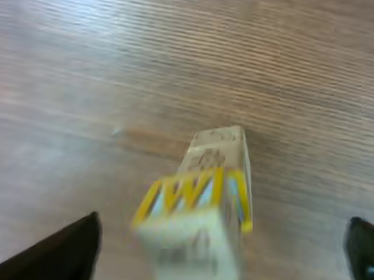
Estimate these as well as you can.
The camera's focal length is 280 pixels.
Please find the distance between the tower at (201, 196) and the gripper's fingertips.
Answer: 1.4 cm.
